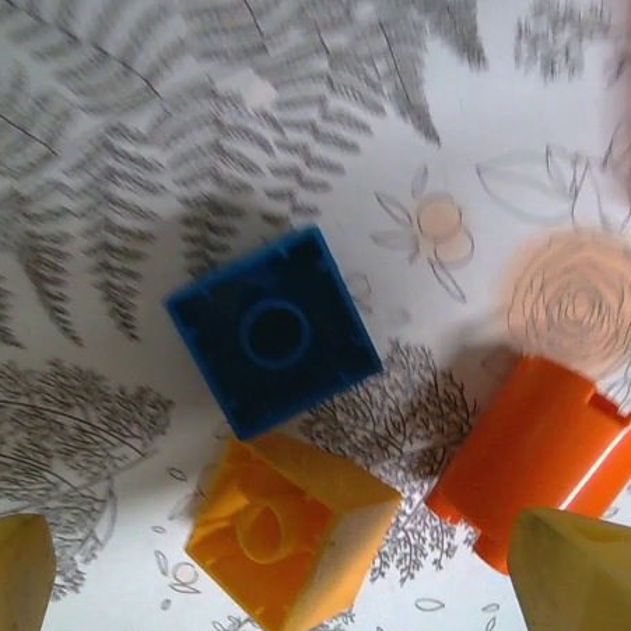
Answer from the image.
- What's the planar correction from the current tool axis to the blue brick? Roughly is fine.
- I'd say 0 in left and 1 in up.
- Along the approach axis only, how far from the fingertips to the blue brick? Roughly is fine.
- About 1 in, forward only.
- Is the yellow-orange lego at pixel column 295, row 518 within a radius of 0.3 in around the gripper fingertips? (yes/no)
- No.
